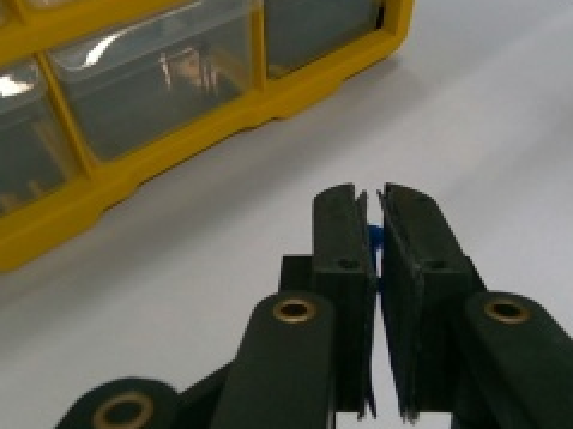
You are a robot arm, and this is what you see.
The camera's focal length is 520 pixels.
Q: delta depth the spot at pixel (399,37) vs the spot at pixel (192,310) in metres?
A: by 0.119 metres
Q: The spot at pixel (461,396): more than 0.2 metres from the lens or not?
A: no
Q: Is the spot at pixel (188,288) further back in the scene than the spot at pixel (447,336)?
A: yes
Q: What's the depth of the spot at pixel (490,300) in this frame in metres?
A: Around 0.073 metres.
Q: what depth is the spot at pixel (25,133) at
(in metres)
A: It's roughly 0.256 metres from the lens.
